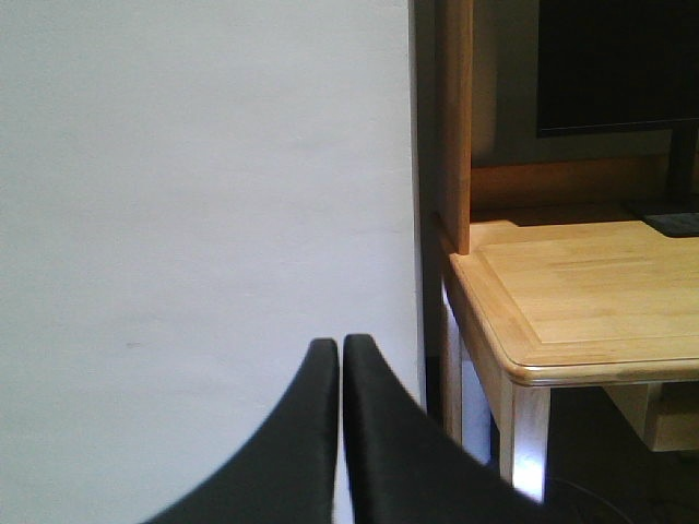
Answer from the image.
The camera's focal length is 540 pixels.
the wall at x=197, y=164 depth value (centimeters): 77
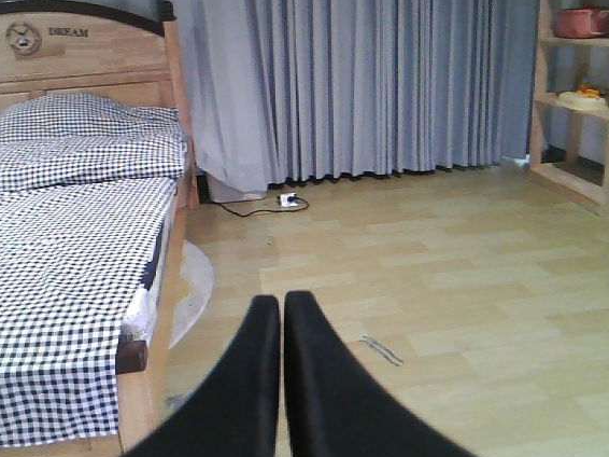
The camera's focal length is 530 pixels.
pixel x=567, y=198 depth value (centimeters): 266
